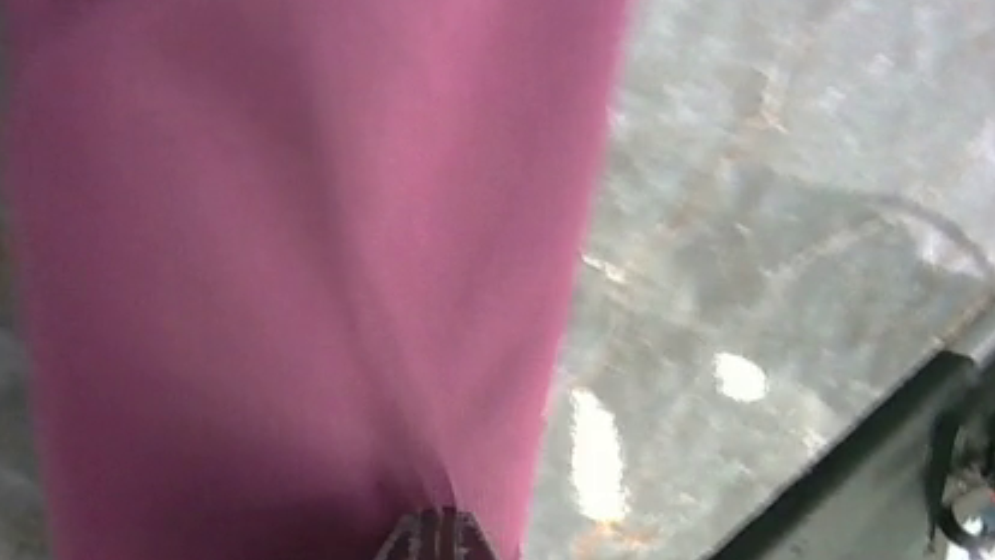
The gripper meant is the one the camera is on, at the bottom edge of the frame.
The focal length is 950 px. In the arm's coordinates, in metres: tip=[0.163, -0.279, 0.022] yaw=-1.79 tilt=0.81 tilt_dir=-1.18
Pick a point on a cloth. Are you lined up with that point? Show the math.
Cloth: pixel (313, 66)
Going straight down, the gripper lands at: (397, 512)
Error right in the image ≈ -0.009 m
Error up in the image ≈ 0.070 m
Image right, in the arm's axes = (cos(yaw), sin(yaw)) = (cos(-1.79), sin(-1.79)) = (-0.217, -0.976)
Image up, in the arm's axes = (-sin(yaw), cos(yaw)) = (0.976, -0.217)
Move = error right × image right + error up × image up = -0.009 × (-0.217, -0.976) + 0.070 × (0.976, -0.217) = (0.070, -0.006) m
New position = tip + move = (0.163, -0.279) + (0.070, -0.006) = (0.233, -0.285) m
Distance to move = √(0.070² + (-0.006)²) = 0.070 m
Lined up (within 0.02 m)? 0.070 ≥ 0.02, so no
